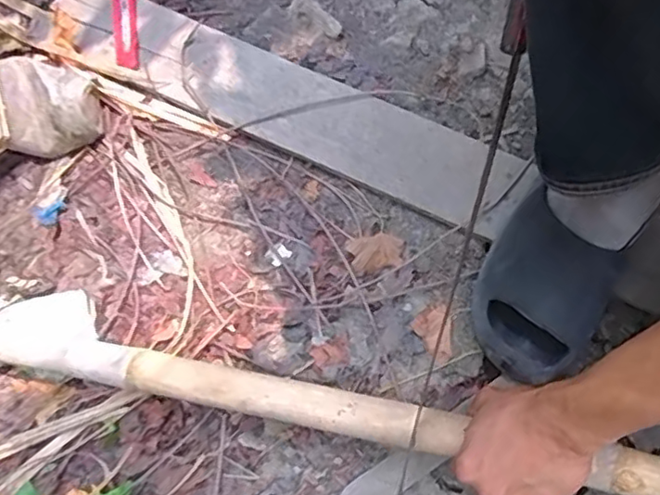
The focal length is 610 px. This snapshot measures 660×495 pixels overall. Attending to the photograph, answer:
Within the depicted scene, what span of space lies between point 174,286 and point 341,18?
35.1 centimetres

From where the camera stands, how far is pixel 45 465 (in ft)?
1.994

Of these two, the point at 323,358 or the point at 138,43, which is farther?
the point at 138,43

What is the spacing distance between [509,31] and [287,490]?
0.431 m

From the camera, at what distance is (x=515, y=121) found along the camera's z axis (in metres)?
0.645

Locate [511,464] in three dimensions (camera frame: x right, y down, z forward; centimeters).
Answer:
(13.7, 16.6, 43.8)

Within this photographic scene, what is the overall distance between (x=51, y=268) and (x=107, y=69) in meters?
0.216

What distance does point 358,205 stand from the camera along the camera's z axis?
2.134 ft

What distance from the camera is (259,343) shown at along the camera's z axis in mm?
623

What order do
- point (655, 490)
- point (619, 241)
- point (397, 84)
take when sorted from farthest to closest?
point (397, 84) > point (619, 241) > point (655, 490)

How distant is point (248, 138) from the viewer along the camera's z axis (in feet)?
2.278

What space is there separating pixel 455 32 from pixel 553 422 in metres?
0.467

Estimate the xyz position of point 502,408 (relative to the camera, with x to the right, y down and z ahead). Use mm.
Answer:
(135, 126, 455)

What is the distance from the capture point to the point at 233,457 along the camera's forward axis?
577 millimetres

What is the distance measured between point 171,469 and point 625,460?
1.318ft

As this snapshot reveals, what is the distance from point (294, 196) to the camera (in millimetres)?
663

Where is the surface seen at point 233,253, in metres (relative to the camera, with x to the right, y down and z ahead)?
(-0.095, 0.007, 0.660)

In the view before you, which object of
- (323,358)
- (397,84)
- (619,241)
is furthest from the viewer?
(397,84)

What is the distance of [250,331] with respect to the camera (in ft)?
2.061

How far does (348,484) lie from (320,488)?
2.6cm

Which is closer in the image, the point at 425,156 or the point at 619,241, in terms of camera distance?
the point at 619,241

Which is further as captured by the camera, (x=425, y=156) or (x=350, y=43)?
(x=350, y=43)

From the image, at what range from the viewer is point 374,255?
2.031 feet
